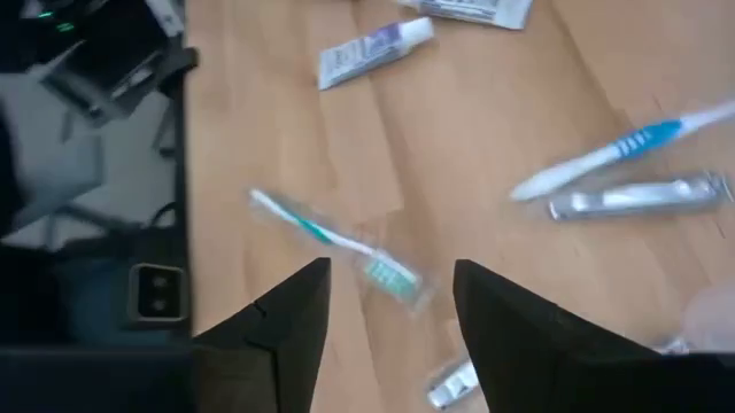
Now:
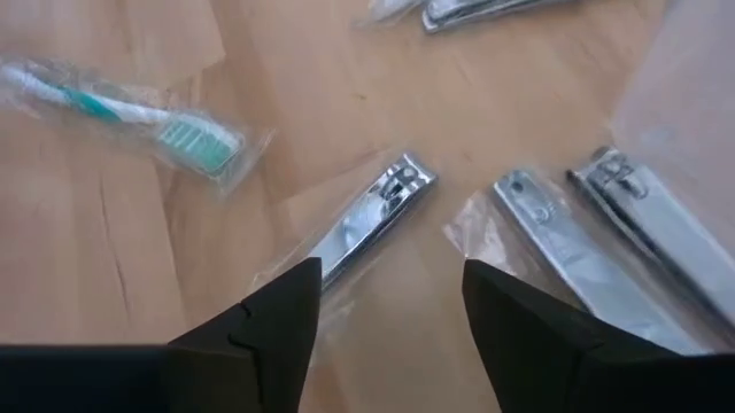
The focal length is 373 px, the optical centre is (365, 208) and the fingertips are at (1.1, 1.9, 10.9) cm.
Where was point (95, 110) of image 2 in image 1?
[316, 234]
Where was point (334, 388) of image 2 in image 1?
out of view
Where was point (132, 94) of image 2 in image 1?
[339, 226]
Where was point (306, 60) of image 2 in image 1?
[463, 223]
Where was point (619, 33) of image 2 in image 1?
[700, 243]
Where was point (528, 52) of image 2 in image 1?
[629, 246]
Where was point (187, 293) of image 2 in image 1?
[383, 383]
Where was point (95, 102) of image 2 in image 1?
[316, 229]
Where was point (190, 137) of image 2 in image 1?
[388, 274]
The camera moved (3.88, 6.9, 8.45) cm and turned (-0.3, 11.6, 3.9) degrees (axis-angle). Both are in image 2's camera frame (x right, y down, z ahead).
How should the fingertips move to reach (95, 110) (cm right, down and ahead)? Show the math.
In image 1: (316, 234)
Lens distortion: small
Corrected for the turn = (316, 234) rotated by (0.3, -11.6, -3.9) degrees = (238, 239)
Disparity in x = 238 - 95 = 143 px
Pixels from centre = 238 - 365 = -127 px
Depth = (focal length * move right - pixels from centre * move ahead) / disparity = (373 * 3.88 - (-127) * 8.45) / 143 = (1447.24 - (-1073.15)) / 143 = 2520.39 / 143 = 17.6 cm
Right of the camera: about -12.9 cm
Down from the camera: about -4.7 cm
Offset = (right, down, depth) - fingertips = (-12.9, -4.7, 17.6) - (1.1, 1.9, 10.9) = (-14.0, -6.6, 6.7) cm
Between the fingers? no
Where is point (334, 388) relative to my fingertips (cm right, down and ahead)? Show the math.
In image 1: out of view, so can't triangulate
Depth by eye: about 12.1 cm
Right of the camera = (x - centre x) * depth / focal length = (334 - 365) * 12.1 / 373 = -1.0 cm
Down from the camera = (y - centre y) * depth / focal length = (388 - 208) * 12.1 / 373 = 5.8 cm
Offset = (right, down, depth) - fingertips = (-1.0, 5.8, 12.1) - (1.1, 1.9, 10.9) = (-2.1, 3.9, 1.2) cm
Between the fingers? no
